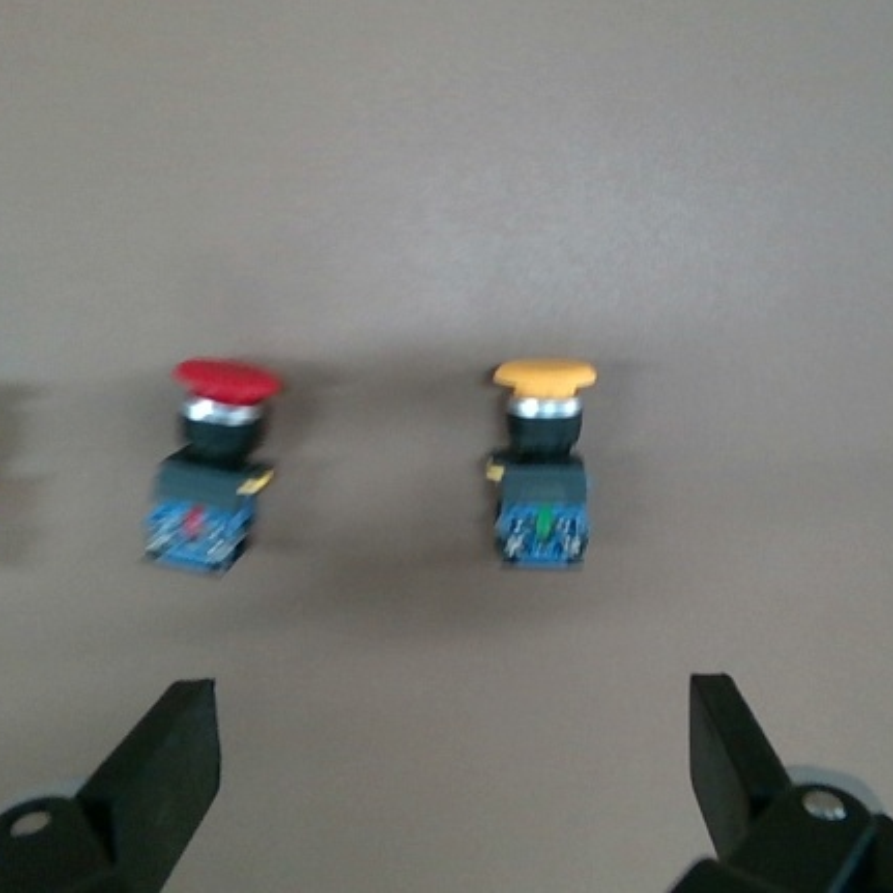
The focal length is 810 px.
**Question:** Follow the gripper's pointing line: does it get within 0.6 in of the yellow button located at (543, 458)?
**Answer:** No.

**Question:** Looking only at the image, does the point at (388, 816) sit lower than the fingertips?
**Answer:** Yes.

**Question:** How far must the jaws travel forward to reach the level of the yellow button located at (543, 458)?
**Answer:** Something like 0.159 m.

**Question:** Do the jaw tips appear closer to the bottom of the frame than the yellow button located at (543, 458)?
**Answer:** Yes.

